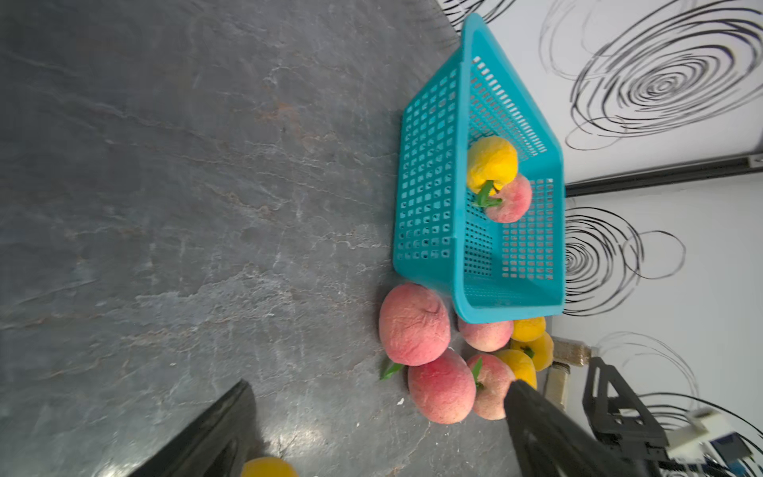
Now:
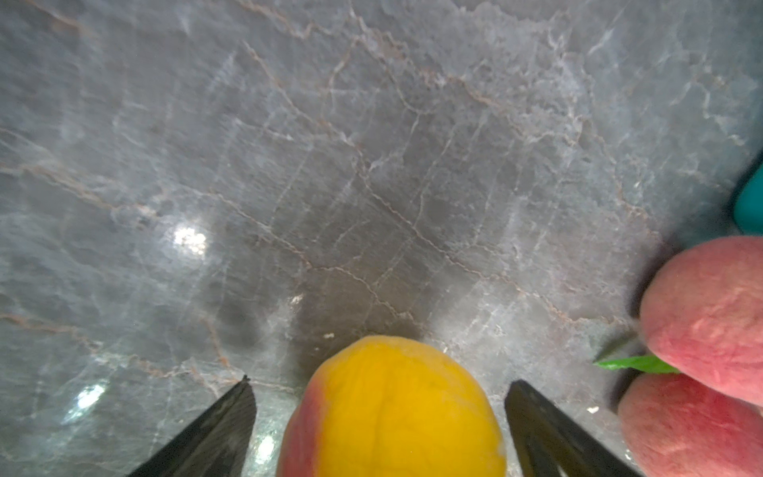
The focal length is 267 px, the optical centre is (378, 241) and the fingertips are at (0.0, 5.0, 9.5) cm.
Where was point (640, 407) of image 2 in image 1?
[411, 387]
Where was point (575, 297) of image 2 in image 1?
[343, 359]
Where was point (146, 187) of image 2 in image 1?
out of view
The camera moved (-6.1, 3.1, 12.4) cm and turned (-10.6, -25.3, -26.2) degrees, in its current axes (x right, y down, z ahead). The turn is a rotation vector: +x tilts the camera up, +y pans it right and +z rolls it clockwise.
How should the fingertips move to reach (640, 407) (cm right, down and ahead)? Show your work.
In image 1: (411, 387)
Lens distortion: small
With the camera's turn undone = (411, 387) rotated by (10.6, 25.3, 26.2) degrees = (470, 366)
Disparity in x = 470 − 640 = -170 px
Pixels from centre = 470 − 378 = 92 px
Depth = (focal length × move right − pixels from centre × move ahead) ÷ disparity = (267 × (-6.1) − 92 × 12.4) ÷ (-170) = (-1628.7 − 1140.8) ÷ (-170) = -2769.5 ÷ (-170) = 16.3 cm
Right of the camera ≈ 16.0 cm
Down from the camera ≈ 9.5 cm
Offset = (right, down, depth) − fingertips = (16.0, 9.5, 16.3) − (0.0, 5.0, 9.5) = (16.0, 4.5, 6.8) cm
If I closed now, would that point be between the fingertips? no
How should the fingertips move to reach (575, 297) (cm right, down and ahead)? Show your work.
In image 1: (343, 359)
Lens distortion: small
With the camera's turn undone = (343, 359) rotated by (10.6, 25.3, 26.2) degrees = (422, 305)
Disparity in x = 422 − 575 = -153 px
Pixels from centre = 422 − 378 = 44 px
Depth = (focal length × move right − pixels from centre × move ahead) ÷ disparity = (267 × (-6.1) − 44 × 12.4) ÷ (-153) = (-1628.7 − 545.6) ÷ (-153) = -2174.3 ÷ (-153) = 14.2 cm
Right of the camera ≈ 10.5 cm
Down from the camera ≈ 2.8 cm
Offset = (right, down, depth) − fingertips = (10.5, 2.8, 14.2) − (0.0, 5.0, 9.5) = (10.5, -2.2, 4.7) cm
If I closed now, would that point be between the fingertips? no
